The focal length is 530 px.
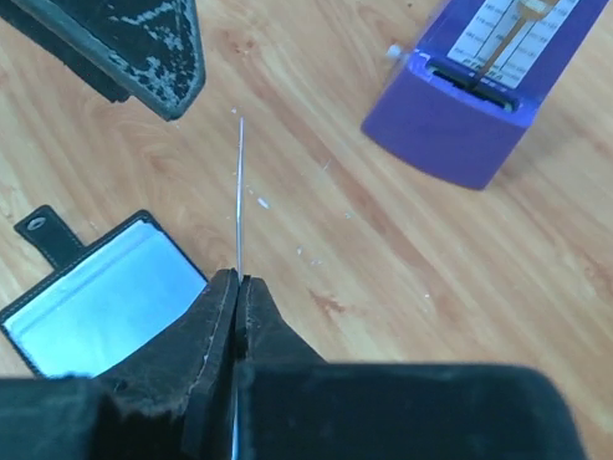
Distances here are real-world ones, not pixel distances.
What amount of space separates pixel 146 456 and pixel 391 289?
290 mm

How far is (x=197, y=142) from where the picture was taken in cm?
34.2

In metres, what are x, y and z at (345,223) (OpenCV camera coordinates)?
(0.023, -0.004, 0.341)

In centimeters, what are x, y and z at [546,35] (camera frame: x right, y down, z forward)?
(12.1, -9.9, 27.8)

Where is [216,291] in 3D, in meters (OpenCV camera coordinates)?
(-0.022, 0.015, 0.129)

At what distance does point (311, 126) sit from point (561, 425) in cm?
33.9

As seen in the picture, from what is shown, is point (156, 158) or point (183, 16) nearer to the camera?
point (183, 16)

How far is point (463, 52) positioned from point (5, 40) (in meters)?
0.297

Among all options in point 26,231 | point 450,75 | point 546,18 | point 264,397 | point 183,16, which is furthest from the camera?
point 450,75

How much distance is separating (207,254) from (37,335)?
0.336 ft

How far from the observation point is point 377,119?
1.157 feet

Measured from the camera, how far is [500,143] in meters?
0.328

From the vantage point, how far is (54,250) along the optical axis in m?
0.296

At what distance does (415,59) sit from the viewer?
0.316 metres

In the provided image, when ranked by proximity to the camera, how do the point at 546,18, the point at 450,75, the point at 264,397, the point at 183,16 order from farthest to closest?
1. the point at 450,75
2. the point at 546,18
3. the point at 183,16
4. the point at 264,397

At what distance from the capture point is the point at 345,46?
39.4cm

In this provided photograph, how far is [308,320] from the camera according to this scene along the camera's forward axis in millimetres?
313

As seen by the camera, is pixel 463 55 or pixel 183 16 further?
pixel 463 55

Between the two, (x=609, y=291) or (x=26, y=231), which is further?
(x=609, y=291)

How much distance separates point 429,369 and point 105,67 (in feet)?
0.306

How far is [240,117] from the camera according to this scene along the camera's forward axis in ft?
1.166

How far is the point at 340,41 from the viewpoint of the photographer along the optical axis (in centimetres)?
39.6

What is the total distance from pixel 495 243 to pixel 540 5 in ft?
0.501
